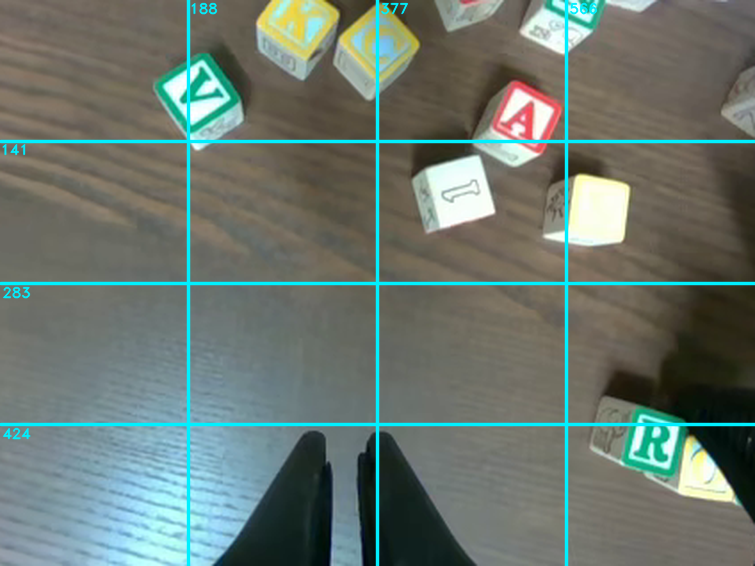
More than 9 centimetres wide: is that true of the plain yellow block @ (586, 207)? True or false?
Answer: False
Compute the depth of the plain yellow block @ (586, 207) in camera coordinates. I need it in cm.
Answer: Roughly 28.7 centimetres
